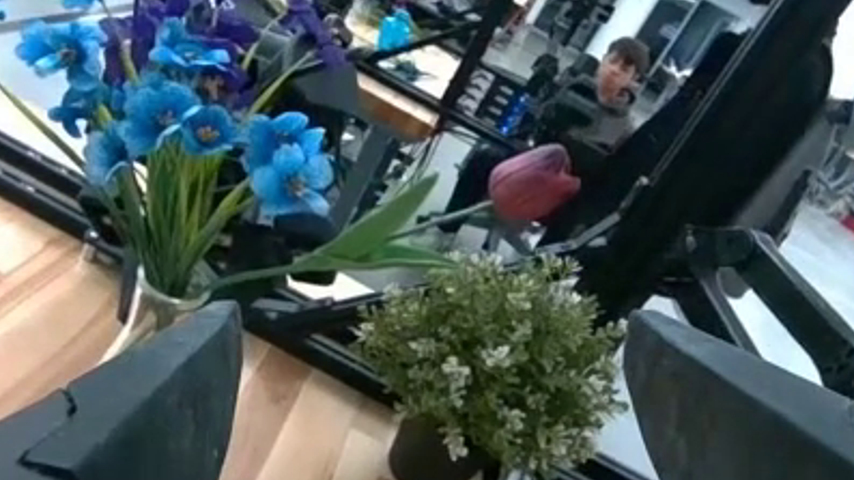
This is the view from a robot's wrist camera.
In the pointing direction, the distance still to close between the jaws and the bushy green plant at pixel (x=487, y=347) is 12.9 inches.
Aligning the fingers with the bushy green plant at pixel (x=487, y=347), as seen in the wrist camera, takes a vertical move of 7.5 inches down.
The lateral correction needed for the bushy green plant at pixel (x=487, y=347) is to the right.
